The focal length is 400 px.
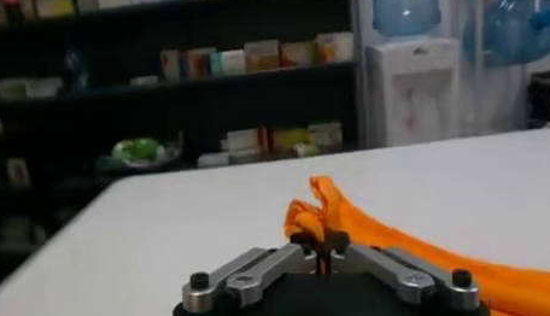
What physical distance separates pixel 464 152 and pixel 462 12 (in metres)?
1.31

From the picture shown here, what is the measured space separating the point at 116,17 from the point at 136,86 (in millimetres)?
377

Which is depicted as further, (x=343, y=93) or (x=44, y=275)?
(x=343, y=93)

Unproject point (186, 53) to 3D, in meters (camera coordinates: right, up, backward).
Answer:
(-0.395, 0.469, -1.787)

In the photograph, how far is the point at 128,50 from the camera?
6.032 feet

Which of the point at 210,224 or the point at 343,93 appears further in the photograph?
the point at 343,93

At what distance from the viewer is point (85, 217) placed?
56.7 cm

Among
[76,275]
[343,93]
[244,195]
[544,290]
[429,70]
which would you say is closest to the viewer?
[544,290]

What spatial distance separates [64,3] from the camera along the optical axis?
1635mm

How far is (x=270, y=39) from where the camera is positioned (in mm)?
1805

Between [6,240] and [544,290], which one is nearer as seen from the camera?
[544,290]

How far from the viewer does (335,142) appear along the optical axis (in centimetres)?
179.6

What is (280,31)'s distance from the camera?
1792 mm

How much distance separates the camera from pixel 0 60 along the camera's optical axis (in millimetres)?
1872

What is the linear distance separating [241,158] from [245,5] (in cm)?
68.3

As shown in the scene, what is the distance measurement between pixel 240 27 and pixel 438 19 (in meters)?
0.85

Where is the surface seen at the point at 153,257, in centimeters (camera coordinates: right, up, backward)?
(-13.1, -10.7, -44.2)

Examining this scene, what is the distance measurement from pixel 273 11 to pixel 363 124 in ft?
2.16

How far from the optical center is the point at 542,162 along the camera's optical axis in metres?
0.51

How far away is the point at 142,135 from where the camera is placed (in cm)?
193.9

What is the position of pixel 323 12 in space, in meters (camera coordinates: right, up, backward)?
(0.222, 0.657, -1.756)

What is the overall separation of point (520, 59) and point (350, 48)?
0.64 meters

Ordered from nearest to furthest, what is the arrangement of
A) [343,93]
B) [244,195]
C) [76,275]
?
[76,275] → [244,195] → [343,93]
